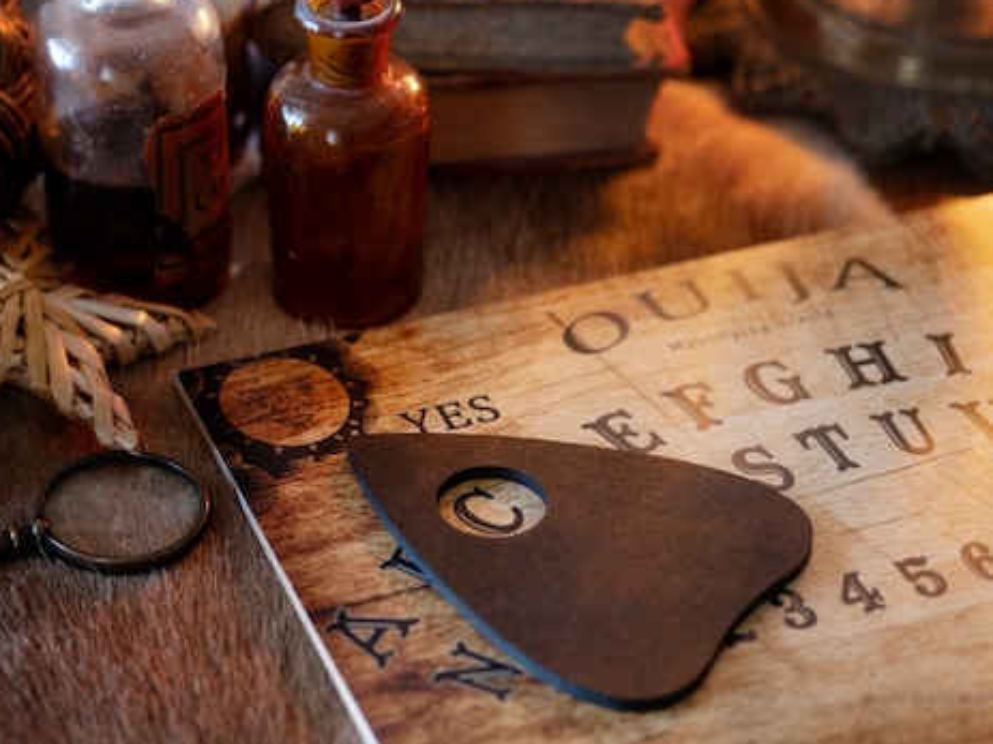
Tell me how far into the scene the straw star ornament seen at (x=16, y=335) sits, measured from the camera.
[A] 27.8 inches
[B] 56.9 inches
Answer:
[A] 27.8 inches
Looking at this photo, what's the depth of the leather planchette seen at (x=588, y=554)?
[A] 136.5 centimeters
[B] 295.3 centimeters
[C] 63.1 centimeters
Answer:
[C] 63.1 centimeters
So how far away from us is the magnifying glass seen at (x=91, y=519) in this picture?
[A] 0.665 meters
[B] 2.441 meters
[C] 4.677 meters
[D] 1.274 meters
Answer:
[A] 0.665 meters
